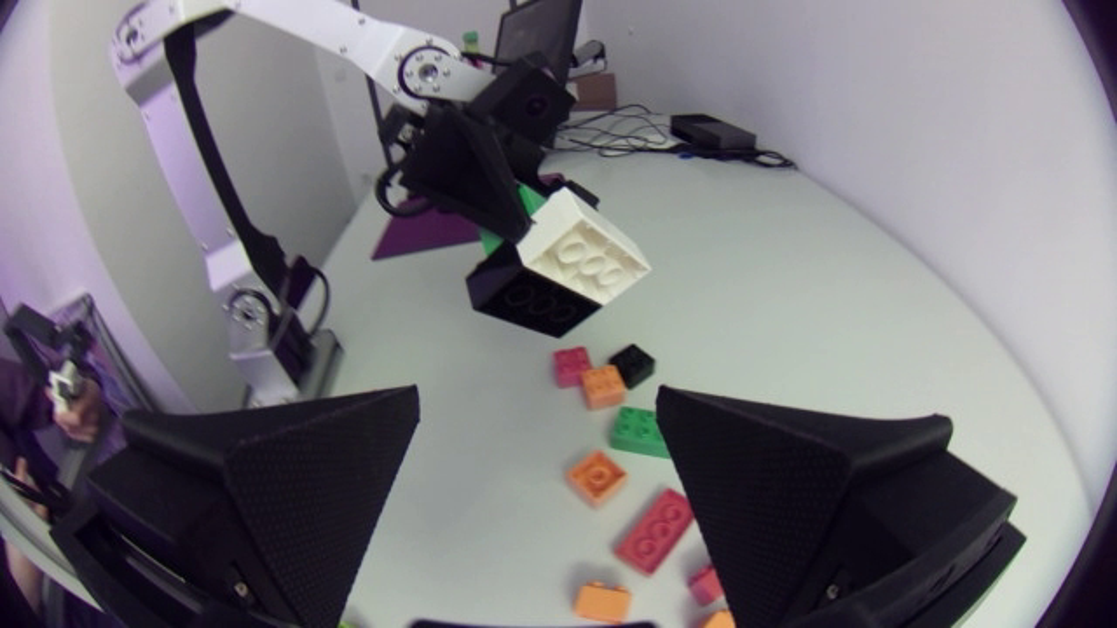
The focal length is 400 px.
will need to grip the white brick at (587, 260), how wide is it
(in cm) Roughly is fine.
The white brick at (587, 260) measures 3 cm across.
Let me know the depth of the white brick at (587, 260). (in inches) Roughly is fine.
The camera is separated from the white brick at (587, 260) by 7 in.
